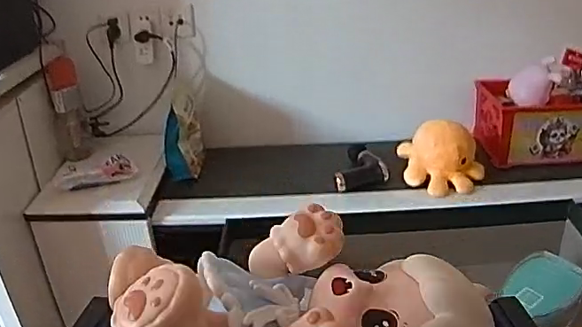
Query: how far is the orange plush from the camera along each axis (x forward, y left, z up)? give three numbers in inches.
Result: (46.3, -12.0, 0.4)
